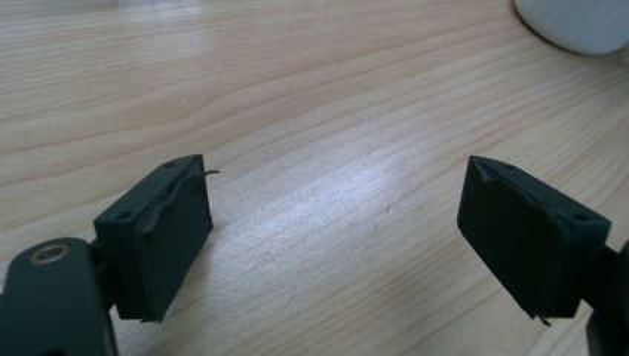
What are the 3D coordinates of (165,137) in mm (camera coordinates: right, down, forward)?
(-57, -16, 123)

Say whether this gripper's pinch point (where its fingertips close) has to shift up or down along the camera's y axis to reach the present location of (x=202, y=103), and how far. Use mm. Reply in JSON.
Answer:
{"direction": "up", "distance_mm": 33}

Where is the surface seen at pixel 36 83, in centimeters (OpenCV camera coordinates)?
(-10.7, -3.6, 12.3)

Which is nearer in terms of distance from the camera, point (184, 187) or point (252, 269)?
point (184, 187)

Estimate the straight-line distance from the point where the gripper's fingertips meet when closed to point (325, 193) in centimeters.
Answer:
1.5

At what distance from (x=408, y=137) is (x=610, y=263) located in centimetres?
9.3

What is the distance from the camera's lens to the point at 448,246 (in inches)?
4.89

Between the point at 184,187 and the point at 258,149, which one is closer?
the point at 184,187

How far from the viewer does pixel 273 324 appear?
3.90 inches

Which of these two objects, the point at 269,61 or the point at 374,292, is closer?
the point at 374,292

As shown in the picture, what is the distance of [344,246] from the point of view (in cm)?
11.6

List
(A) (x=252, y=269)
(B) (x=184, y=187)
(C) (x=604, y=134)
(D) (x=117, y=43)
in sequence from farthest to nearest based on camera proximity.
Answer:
(C) (x=604, y=134)
(D) (x=117, y=43)
(A) (x=252, y=269)
(B) (x=184, y=187)

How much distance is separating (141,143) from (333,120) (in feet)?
0.254

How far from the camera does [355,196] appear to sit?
0.416 feet

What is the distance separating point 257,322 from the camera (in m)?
0.098

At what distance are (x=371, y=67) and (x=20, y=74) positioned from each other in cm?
15.0

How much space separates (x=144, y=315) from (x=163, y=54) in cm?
11.6

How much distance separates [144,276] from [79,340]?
0.80 inches

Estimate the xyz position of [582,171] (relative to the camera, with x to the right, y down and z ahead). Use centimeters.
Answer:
(13.5, -0.4, 16.1)

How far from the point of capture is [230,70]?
0.145 metres

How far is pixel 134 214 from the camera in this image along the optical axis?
6.5 centimetres

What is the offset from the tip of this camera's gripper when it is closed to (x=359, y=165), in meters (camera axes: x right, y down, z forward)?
(0.009, -0.007, 0.023)

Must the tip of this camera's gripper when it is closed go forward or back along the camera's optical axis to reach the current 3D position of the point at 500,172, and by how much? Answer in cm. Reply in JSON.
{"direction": "back", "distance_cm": 2.7}

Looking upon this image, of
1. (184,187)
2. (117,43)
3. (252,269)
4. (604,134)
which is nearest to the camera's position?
(184,187)

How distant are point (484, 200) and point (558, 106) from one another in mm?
140

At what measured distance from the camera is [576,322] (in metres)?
0.116

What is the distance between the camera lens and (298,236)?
11.4cm
